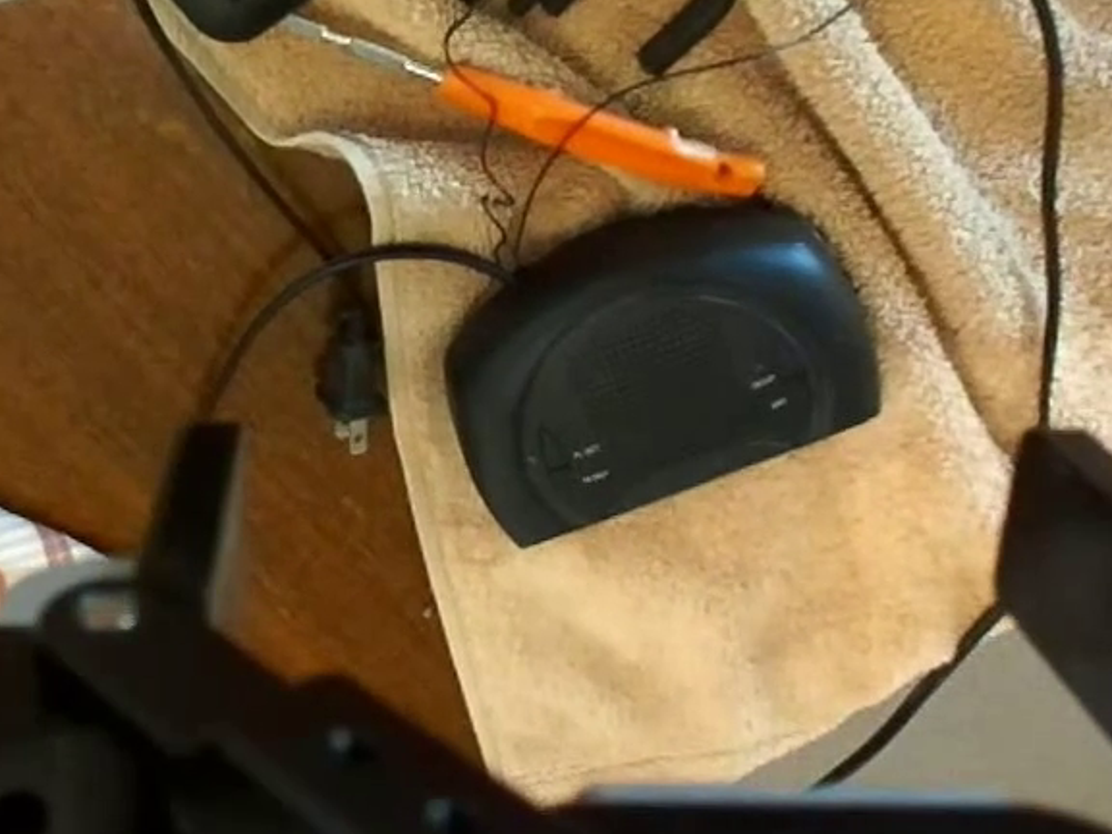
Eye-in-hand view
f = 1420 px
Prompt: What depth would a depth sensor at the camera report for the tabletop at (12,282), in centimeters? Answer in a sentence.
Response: It's roughly 46.8 centimetres from the lens.

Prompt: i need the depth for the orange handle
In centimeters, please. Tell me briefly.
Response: Maybe 42.8 centimetres.

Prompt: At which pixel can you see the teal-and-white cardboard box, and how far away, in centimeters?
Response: I can't tell, because I don't see any teal-and-white cardboard box.

